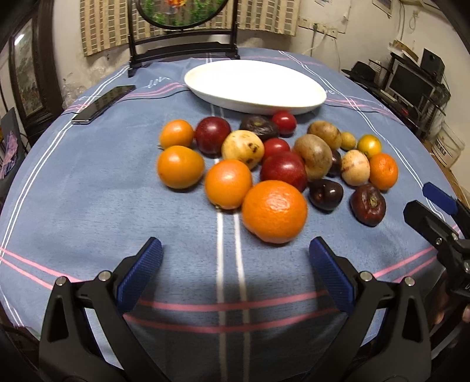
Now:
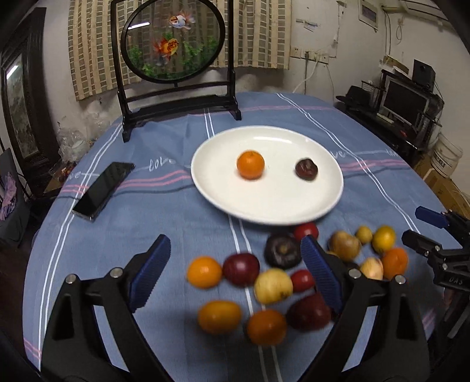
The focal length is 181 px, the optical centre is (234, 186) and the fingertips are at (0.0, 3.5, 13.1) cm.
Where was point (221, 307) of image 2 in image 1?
[183, 149]
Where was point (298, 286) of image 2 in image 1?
[270, 150]
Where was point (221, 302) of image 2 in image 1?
[184, 147]
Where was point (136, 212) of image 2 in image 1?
[129, 111]
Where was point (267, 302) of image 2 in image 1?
[234, 156]
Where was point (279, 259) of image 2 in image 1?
[252, 129]
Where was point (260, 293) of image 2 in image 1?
[227, 147]
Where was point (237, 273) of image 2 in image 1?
[207, 133]
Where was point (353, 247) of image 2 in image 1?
[332, 134]
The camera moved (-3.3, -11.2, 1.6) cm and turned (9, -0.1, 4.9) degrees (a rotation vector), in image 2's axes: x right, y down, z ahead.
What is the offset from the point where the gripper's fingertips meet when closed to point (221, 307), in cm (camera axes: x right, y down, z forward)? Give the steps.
In image 1: (183, 149)
Lens distortion: too large to triangulate
Depth by eye ≈ 13.4 cm
Right of the camera ≈ -1.2 cm
Down from the camera ≈ 10.7 cm
From the fingertips = (right, down, depth) - fingertips = (-1.2, 10.7, 13.4) - (0.0, 3.5, 13.1) = (-1.2, 7.2, 0.3) cm
Between the fingers? no
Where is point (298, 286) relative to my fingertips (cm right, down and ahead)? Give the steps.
In image 1: (270, 150)
Lens distortion: too large to triangulate
Depth by eye ≈ 15.6 cm
Right of the camera ≈ 6.5 cm
Down from the camera ≈ 10.2 cm
From the fingertips = (right, down, depth) - fingertips = (6.5, 10.2, 15.6) - (0.0, 3.5, 13.1) = (6.5, 6.7, 2.5) cm
Between the fingers? no
